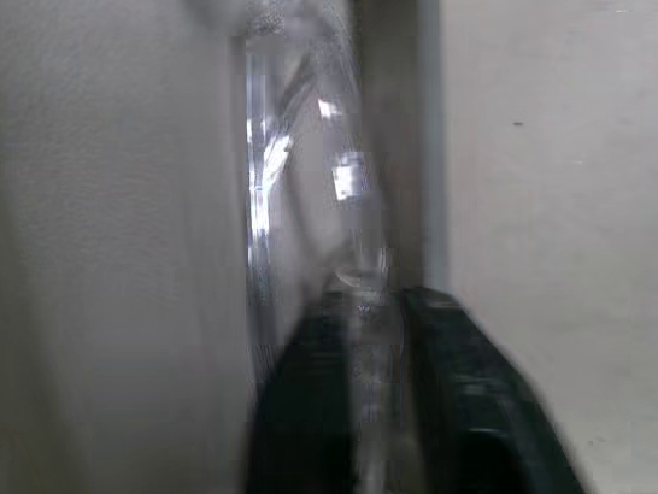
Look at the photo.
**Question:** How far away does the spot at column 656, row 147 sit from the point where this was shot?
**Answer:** Approx. 11.8cm.

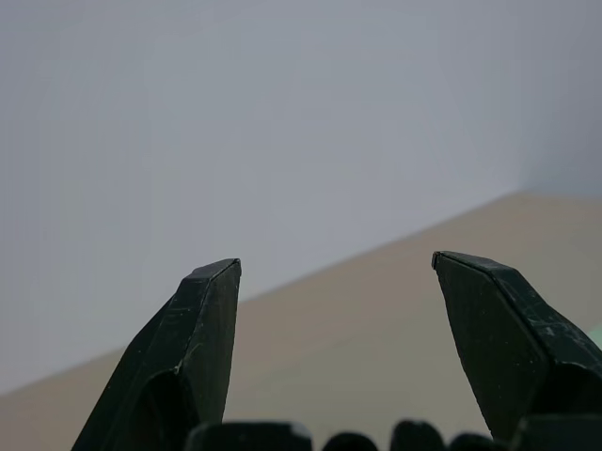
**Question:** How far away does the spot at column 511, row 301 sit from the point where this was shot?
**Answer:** Approx. 7.0cm.

